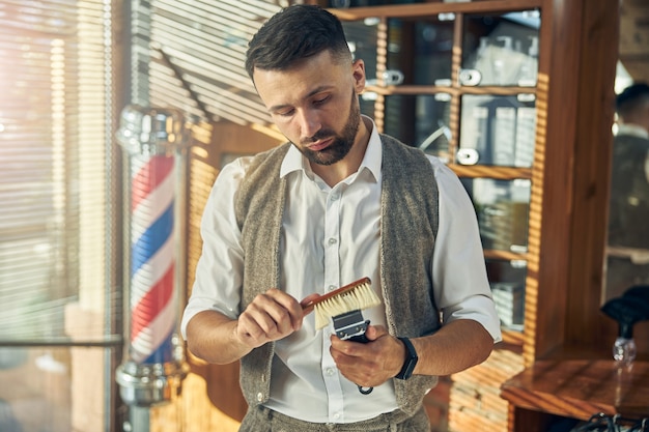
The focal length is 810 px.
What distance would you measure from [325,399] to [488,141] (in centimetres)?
129

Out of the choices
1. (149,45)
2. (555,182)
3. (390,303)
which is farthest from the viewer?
(149,45)

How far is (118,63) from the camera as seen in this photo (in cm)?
286

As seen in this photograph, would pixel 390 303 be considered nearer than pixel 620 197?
Yes

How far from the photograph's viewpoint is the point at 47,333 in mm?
2924

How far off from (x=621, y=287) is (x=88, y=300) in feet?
6.05

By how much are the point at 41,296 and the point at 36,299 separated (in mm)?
22

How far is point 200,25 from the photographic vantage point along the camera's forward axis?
9.22ft

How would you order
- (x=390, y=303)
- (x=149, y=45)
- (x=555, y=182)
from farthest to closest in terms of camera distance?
(x=149, y=45), (x=555, y=182), (x=390, y=303)

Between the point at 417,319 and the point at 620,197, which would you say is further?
the point at 620,197

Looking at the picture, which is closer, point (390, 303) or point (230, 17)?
point (390, 303)

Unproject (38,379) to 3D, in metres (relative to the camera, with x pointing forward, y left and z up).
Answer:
(2.97, 1.05, -0.60)

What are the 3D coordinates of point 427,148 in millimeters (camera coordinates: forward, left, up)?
(2613, -334, 218)

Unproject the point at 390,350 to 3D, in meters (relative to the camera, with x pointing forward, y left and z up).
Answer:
(1.19, -0.10, -0.20)

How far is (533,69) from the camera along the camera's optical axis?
2375mm

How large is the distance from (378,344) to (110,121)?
1965 mm

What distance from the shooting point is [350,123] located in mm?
1356

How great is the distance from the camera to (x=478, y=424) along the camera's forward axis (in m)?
2.54

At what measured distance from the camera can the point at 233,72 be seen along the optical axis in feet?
9.22

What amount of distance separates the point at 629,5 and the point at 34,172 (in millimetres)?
2014

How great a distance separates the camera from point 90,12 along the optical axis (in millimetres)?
2818

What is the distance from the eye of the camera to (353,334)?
116cm

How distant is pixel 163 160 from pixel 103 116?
1.65ft
